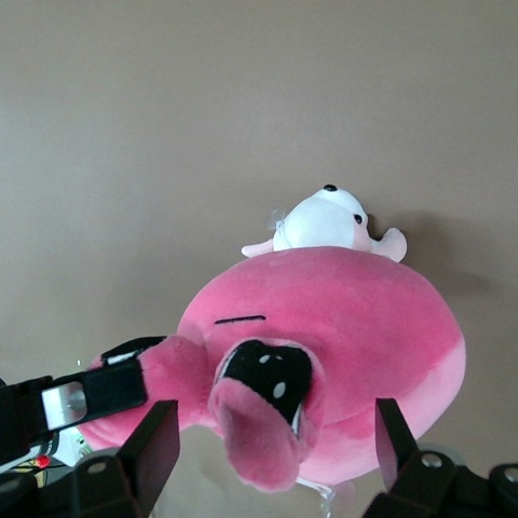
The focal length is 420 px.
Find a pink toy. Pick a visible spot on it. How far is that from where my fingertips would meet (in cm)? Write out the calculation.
Where the fingertips would meet: pixel (276, 412), depth ≈ 16.4 cm
Pink toy: pixel (283, 353), depth ≈ 18.6 cm
Ahead = object depth - fingertip depth = 18.6 - 16.4 = 2.2 cm
Right of the fingertips ≈ 0.2 cm
Down from the fingertips ≈ -1.8 cm
Distance = √(ahead² + right² + down²) = √(2.2² + 0.2² + (-1.8)²) = 2.8 cm
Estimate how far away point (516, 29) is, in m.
0.43
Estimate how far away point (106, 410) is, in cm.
19.1
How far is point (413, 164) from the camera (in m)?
0.51
